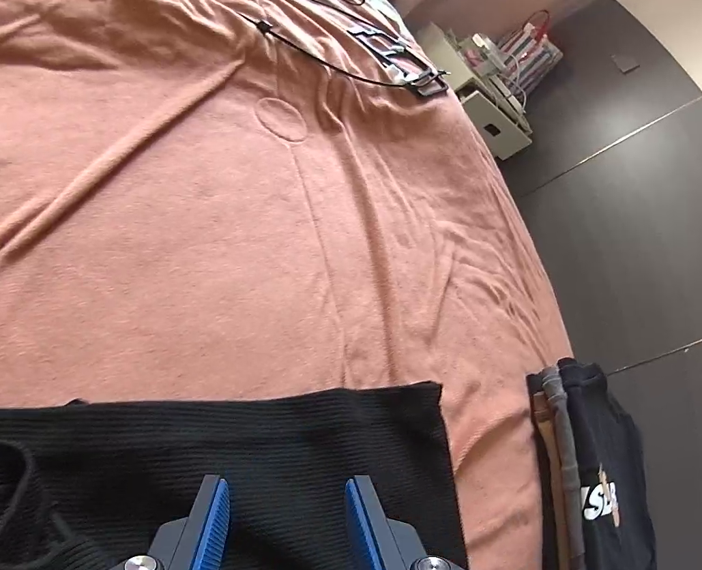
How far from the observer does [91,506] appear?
0.406 ft

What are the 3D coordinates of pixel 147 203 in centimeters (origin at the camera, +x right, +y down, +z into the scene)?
(-11.4, -5.2, 22.1)

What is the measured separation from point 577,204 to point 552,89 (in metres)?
0.49

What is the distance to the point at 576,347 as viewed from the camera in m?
1.28

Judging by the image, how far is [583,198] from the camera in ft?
4.34

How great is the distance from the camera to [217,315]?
0.22 metres

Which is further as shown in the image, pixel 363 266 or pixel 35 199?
pixel 363 266

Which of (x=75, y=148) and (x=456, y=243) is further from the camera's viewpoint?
(x=456, y=243)

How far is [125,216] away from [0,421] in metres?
0.13

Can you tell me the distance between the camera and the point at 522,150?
59.45 inches

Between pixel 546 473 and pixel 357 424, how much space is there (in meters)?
0.27

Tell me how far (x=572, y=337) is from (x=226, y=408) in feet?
4.55

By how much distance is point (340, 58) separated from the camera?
16.29 inches

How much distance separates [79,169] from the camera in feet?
0.66

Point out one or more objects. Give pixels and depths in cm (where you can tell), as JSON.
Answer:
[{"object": "black ribbed garment", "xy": [211, 450], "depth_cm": 16.8}, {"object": "black cable", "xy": [270, 31]}, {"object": "salmon-pink bedsheet", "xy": [157, 231], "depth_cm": 21.7}]

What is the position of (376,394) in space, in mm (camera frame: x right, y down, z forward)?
(16, 65, 247)

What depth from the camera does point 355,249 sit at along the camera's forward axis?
12.60 inches

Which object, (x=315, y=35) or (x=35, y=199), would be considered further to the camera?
(x=315, y=35)
